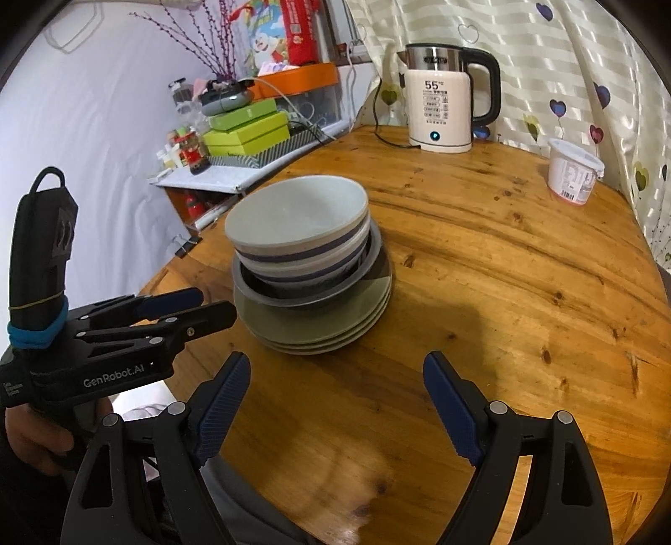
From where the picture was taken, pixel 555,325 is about 0.176 meters away.
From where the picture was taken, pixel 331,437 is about 0.165 meters away.
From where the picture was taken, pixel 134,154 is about 0.731 meters away.
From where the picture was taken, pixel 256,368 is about 0.215 meters away.
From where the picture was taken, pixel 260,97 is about 0.620 meters away.
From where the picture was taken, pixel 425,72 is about 0.339 meters away.
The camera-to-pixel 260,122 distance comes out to 0.523 meters.
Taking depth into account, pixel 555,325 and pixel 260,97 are 0.880 meters apart.
